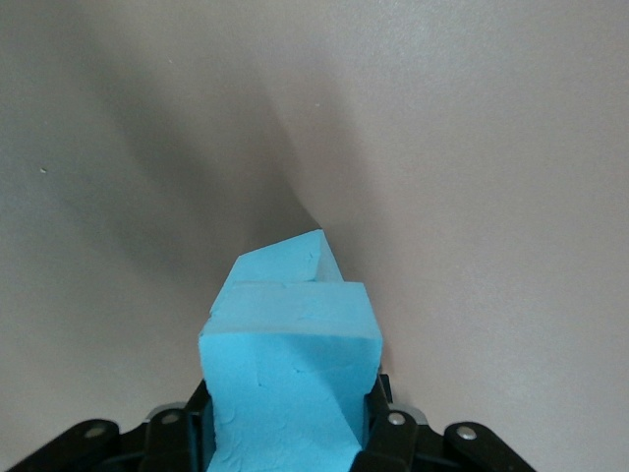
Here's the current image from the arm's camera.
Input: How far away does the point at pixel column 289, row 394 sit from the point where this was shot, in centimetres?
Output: Roughly 12.4 centimeters.
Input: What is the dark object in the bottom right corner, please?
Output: It is a black part of the gripper, with round metal screws in it.
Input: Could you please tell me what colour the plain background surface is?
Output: The background surface is a greyish beige.
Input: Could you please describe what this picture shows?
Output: A light blue, block-like form with angled faces sits between black gripper parts at the bottom of the view, against a plain greyish surface with soft shadows.
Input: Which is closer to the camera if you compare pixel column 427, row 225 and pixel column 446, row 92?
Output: Pixel column 446, row 92.
